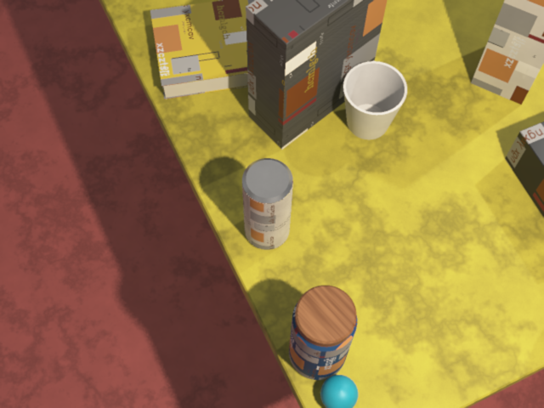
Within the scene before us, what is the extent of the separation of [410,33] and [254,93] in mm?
260

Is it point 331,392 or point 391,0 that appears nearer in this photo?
point 331,392

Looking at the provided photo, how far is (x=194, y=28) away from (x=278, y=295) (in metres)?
0.370

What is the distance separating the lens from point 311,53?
34.49 inches

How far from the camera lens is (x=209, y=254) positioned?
5.718 ft

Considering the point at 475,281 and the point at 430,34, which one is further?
the point at 430,34

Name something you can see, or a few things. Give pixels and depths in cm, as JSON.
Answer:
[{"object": "box", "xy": [305, 59], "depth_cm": 87.5}, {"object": "book", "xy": [201, 47], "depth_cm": 104.4}]

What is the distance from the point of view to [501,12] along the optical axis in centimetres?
93.0

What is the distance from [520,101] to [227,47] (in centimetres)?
38.1

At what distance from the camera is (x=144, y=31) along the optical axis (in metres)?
1.091

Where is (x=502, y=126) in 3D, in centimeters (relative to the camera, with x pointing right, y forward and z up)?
(29.2, 103.3, 9.8)

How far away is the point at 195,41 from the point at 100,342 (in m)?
0.822

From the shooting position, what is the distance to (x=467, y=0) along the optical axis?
3.672 ft

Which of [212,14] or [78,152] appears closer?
[212,14]

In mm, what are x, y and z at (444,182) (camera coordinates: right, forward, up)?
(211, 998, 26)

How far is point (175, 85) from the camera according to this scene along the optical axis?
3.363ft

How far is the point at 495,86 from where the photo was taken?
1041 millimetres

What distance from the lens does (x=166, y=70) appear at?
3.372 ft
